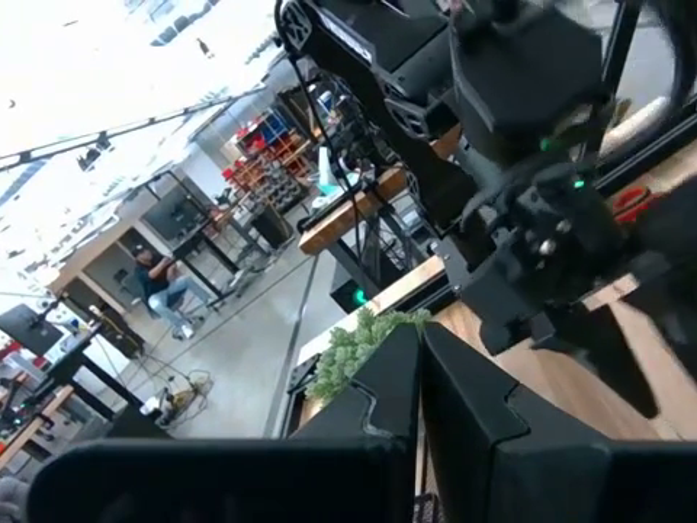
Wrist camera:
[request] Work out how far the point at 272,257 is from the camera's viewpoint. I need it in centimeters.
[reply] The depth is 592 centimetres.
[request] Work out how far the point at 39,282 is from the camera's viewpoint. I need it in centimeters.
[reply] The depth is 470 centimetres.
[request] Work out how far the point at 254,263 is from the camera's viewpoint. I need it in centimeters.
[reply] The depth is 574 centimetres.
[request] Work out how far the point at 458,374 is from the camera's viewpoint. I need it in centimeters.
[reply] The depth is 8 centimetres.
[request] Work out how far the point at 61,433 is from the camera's viewpoint. I need it in centimeters.
[reply] The depth is 344 centimetres.
[request] Work out how far the point at 0,433 is from the camera's viewpoint. I need it in centimeters.
[reply] The depth is 338 centimetres.
[request] Distance from camera to the point at 109,352: does it exceed 300 centimetres? Write 1 for yes and 0 for no.
[reply] 1
[request] distance between the point at 39,282 and the point at 254,263 (centimeters)?
[reply] About 212 centimetres.
